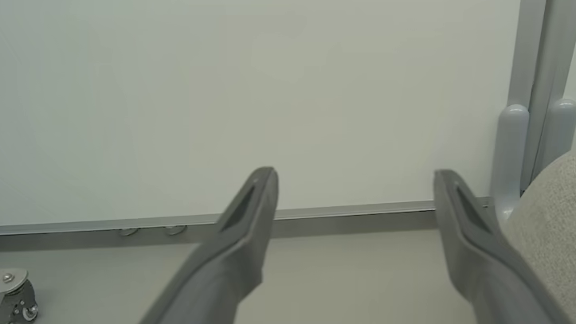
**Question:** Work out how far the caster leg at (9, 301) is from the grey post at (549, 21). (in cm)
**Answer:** 83.0 centimeters

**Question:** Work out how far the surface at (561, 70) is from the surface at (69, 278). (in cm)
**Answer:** 82.1 centimeters

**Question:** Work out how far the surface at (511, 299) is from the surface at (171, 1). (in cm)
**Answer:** 49.8 centimeters

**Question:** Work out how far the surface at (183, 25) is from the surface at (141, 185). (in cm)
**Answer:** 27.3 centimeters

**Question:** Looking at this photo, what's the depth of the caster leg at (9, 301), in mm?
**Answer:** 620 millimeters

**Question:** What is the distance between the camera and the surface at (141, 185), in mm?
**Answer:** 646 millimeters

